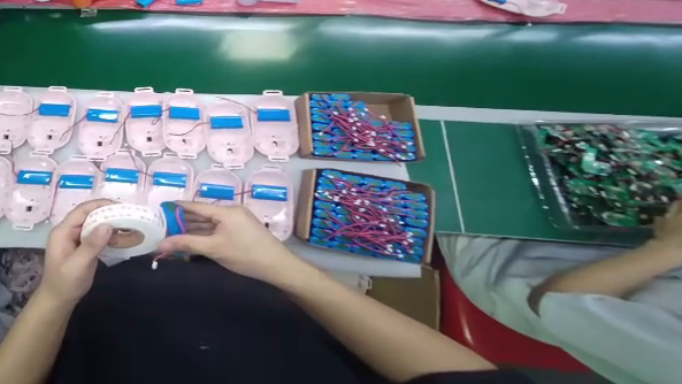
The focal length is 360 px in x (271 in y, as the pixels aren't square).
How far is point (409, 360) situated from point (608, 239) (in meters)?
0.795

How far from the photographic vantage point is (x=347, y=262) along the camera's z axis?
853 millimetres

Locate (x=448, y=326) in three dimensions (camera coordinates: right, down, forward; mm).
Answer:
(235, 457, 1435)

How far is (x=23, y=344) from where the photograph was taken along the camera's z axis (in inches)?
12.45

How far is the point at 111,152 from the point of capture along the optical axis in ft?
2.155

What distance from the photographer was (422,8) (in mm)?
984

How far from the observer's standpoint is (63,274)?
302mm

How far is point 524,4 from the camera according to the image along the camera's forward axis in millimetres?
1083

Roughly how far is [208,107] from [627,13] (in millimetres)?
1052

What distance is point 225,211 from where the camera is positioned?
40.4cm

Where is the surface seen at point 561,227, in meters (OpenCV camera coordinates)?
(0.394, 0.064, 1.094)

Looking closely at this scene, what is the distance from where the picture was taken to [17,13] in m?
0.641

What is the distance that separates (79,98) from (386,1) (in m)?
0.821

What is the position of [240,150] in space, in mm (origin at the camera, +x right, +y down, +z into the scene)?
(-179, -97, 773)

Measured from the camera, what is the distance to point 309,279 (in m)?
0.425
